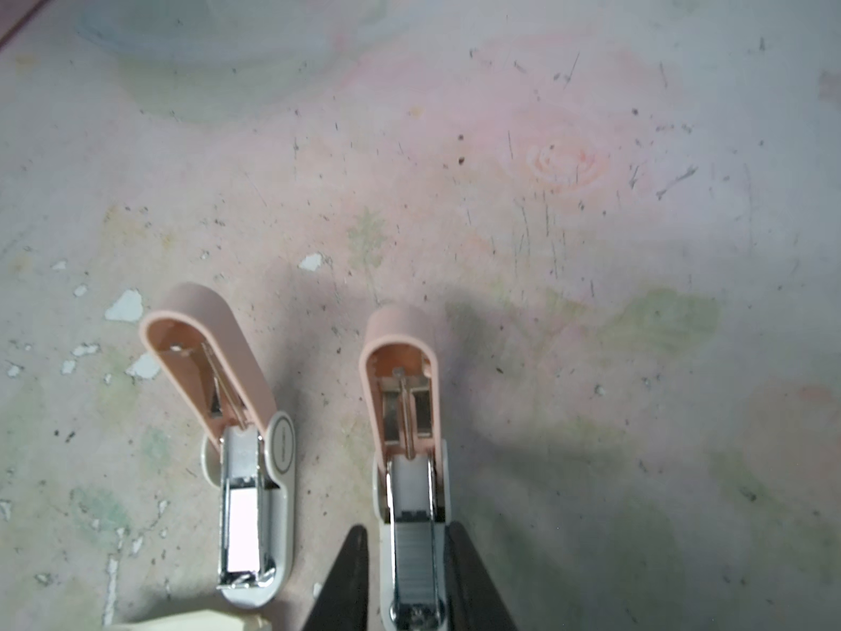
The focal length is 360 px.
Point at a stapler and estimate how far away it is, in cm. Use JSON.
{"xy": [190, 332], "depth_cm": 11.4}
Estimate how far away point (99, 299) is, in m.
0.193
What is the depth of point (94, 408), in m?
0.174
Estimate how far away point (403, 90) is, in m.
0.219
